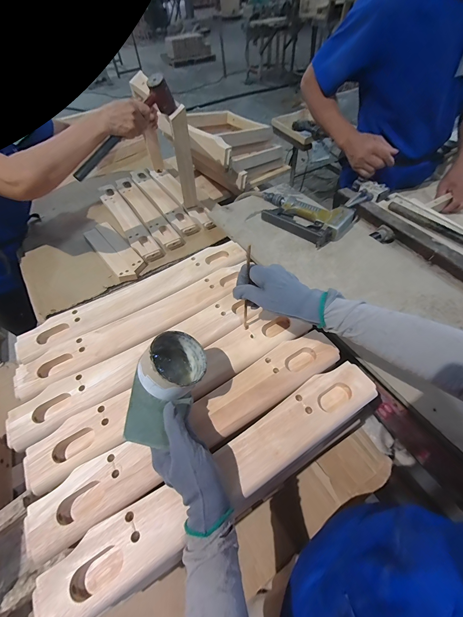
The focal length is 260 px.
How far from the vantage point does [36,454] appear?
1.214 ft

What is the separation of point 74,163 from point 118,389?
517mm

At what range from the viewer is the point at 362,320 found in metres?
0.315

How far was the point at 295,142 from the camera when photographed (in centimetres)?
177.8

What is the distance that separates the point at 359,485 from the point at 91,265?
893 millimetres

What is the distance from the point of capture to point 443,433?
37.7 centimetres

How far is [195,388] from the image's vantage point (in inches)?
16.08

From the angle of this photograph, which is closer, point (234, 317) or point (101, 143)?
point (234, 317)

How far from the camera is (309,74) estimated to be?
79.8cm

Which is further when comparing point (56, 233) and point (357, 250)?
point (56, 233)

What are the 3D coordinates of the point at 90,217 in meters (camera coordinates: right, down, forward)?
(-0.542, -0.350, 0.998)

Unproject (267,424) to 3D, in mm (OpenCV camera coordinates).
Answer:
(52, 169, 378)

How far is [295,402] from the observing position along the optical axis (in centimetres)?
39.5

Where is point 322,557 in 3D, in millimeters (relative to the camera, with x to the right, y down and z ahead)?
(121, 333, 347)

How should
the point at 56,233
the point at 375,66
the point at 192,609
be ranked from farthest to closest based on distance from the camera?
the point at 56,233, the point at 375,66, the point at 192,609

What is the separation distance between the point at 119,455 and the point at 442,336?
0.439m

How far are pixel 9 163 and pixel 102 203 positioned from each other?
1.651 feet

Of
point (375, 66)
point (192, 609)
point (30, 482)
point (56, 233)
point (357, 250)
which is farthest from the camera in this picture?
point (56, 233)

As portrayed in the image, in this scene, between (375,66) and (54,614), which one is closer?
(54,614)

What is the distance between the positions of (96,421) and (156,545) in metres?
0.181

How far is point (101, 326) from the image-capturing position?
50.6 cm

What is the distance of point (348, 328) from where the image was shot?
324 mm

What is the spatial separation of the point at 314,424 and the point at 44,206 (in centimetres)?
124.1
